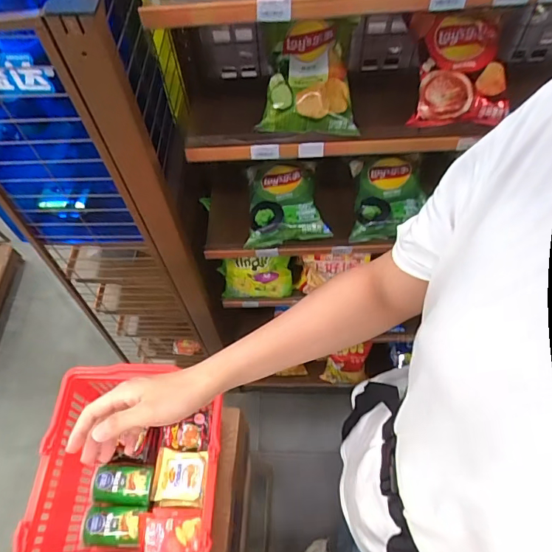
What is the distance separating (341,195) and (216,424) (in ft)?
1.751

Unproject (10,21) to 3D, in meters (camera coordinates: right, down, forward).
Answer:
(-0.250, -0.240, 0.424)

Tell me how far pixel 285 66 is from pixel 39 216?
1.552 feet

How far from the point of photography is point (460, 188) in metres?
0.356

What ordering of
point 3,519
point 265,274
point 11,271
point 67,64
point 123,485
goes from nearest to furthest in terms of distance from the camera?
point 67,64 → point 123,485 → point 265,274 → point 3,519 → point 11,271

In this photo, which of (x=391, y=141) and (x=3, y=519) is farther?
(x=3, y=519)

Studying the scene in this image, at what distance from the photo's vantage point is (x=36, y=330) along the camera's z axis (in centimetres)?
192.1

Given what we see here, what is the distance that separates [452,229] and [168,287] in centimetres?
70.2

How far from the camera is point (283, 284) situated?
41.64 inches

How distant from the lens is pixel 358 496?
0.549m

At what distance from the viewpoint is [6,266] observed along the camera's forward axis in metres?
1.979

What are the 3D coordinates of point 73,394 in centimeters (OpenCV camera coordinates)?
(-37.1, 21.7, 80.7)

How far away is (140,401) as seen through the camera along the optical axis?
17.57 inches

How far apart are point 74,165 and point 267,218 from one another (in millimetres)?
360

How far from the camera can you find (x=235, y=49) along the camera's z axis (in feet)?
2.922

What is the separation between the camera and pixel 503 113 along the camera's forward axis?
0.761 metres

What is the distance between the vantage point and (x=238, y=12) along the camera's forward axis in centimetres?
53.5

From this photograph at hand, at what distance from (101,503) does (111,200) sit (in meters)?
0.578

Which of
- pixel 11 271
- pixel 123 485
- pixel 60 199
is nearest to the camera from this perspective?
pixel 60 199

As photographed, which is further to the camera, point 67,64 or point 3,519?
point 3,519

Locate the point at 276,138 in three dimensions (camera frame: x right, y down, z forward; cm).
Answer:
(0.1, -22.5, 73.2)

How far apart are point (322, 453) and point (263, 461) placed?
224 mm

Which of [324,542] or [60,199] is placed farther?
[324,542]
